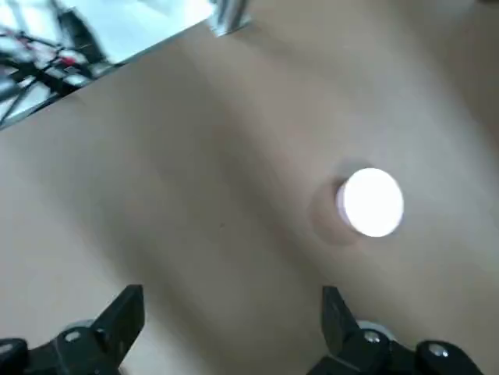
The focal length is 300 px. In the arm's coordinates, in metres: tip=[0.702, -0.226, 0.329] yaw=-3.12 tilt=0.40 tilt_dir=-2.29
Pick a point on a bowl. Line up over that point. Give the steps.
Bowl: at (369, 202)
Going straight down, the gripper lands at: (191, 258)
Error right in the image ≈ 0.299 m
Error up in the image ≈ 0.091 m
Image right, in the arm's axes = (cos(yaw), sin(yaw)) = (cos(-3.12), sin(-3.12)) = (-1.000, -0.022)
Image up, in the arm's axes = (-sin(yaw), cos(yaw)) = (0.022, -1.000)
Move = error right × image right + error up × image up = 0.299 × (-1.000, -0.022) + 0.091 × (0.022, -1.000) = (-0.297, -0.098) m
Goal = tip + move = (0.702, -0.226) + (-0.297, -0.098) = (0.405, -0.324) m
Distance to move = √((-0.297)² + (-0.098)²) = 0.313 m
Lined up before the move (within 0.02 m)? 0.313 ≥ 0.02, so no
